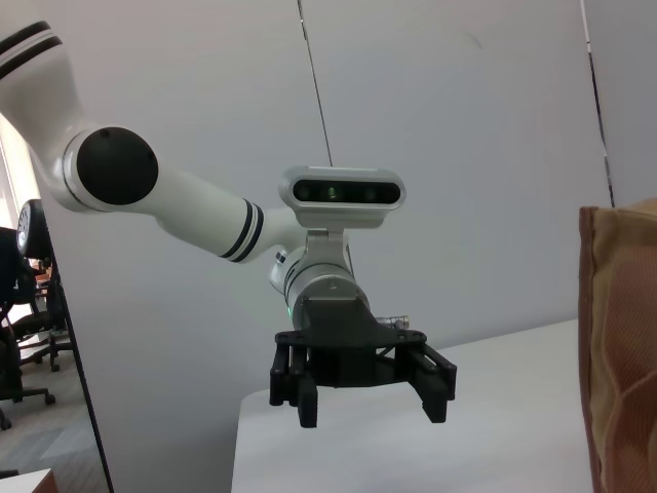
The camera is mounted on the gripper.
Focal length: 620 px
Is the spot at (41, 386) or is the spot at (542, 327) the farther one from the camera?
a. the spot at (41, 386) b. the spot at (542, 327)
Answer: a
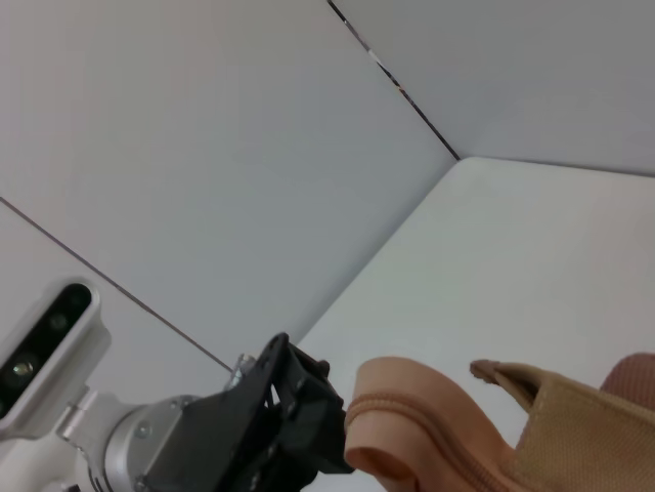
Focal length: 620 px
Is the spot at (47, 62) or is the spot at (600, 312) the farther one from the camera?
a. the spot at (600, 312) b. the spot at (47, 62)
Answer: b
